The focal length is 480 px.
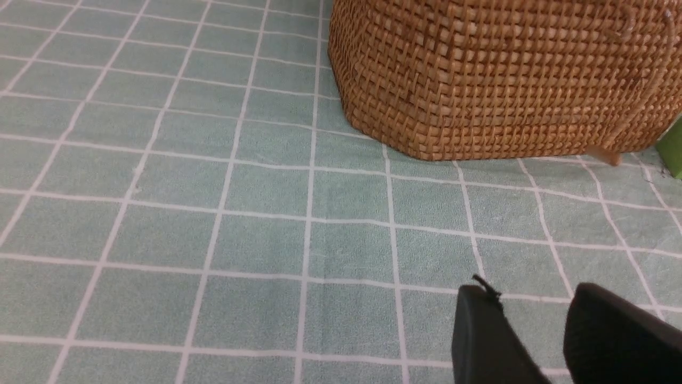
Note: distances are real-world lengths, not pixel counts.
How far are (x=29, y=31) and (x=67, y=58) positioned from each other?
48mm

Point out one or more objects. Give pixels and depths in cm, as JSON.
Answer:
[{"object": "basket", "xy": [501, 80], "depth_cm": 27.9}]

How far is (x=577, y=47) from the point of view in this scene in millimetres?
275

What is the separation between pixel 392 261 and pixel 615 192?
176 millimetres

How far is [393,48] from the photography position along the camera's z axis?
0.910 ft

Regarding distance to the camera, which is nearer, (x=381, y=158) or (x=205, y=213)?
(x=205, y=213)

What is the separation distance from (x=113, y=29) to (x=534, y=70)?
0.30 metres

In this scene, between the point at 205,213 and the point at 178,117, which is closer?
the point at 205,213

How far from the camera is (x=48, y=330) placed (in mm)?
198

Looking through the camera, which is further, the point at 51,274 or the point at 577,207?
the point at 577,207

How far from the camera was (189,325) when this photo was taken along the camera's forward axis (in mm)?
210

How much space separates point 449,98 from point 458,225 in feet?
0.24

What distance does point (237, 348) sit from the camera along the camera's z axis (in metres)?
0.21

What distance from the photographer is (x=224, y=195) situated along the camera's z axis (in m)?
0.27

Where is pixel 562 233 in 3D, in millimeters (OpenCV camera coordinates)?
(130, 21, 288)

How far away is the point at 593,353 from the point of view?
0.11 metres

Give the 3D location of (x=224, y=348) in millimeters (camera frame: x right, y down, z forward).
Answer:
(-51, 64, 205)

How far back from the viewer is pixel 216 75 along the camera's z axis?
1.132 ft
